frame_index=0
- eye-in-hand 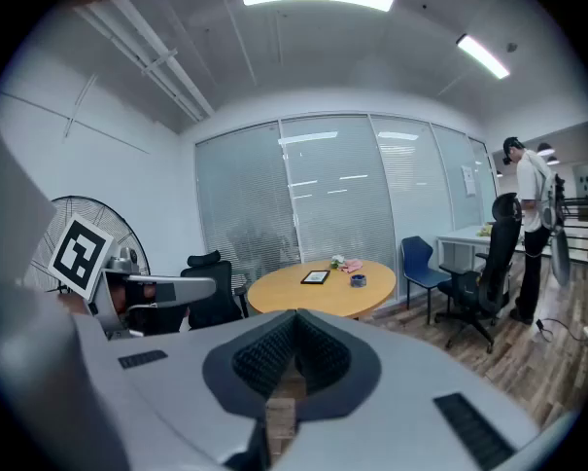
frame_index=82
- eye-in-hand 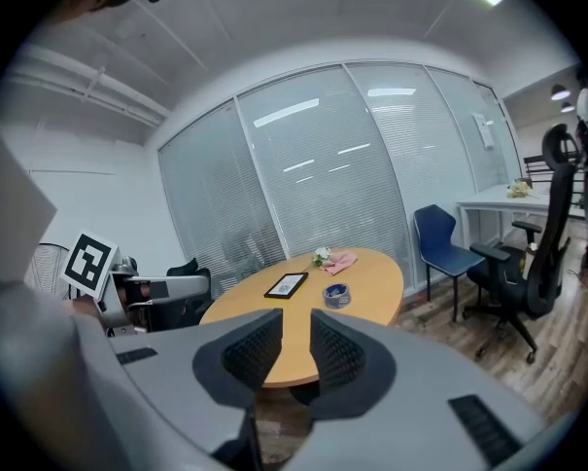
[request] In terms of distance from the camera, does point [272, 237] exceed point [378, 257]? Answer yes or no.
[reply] Yes.
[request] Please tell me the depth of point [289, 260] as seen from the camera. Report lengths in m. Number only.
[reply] 1.19
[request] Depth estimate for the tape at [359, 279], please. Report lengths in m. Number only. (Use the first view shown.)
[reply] 0.73
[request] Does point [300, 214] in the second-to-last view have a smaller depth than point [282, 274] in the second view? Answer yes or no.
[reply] No.
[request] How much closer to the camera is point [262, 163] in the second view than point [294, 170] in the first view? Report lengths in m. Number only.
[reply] 0.33
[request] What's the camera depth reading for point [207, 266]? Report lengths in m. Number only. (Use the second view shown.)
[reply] 1.37
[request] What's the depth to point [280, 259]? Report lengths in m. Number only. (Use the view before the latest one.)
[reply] 1.54
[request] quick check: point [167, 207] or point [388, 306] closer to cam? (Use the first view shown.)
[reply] point [167, 207]
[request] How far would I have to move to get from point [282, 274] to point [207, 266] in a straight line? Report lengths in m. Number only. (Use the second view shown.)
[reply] 0.95
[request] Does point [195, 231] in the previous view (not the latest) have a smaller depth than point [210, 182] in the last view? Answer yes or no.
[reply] No.
